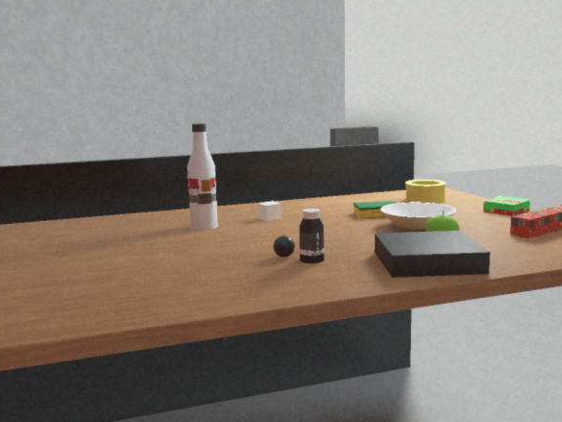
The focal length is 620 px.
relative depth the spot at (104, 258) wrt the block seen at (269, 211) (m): -0.28
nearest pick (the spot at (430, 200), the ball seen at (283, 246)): ball seen at (283, 246)
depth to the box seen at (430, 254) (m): 1.00
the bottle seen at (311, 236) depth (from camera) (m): 1.08
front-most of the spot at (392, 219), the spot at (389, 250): spot at (389, 250)
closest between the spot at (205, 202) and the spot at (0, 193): spot at (205, 202)
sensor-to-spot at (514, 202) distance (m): 1.44
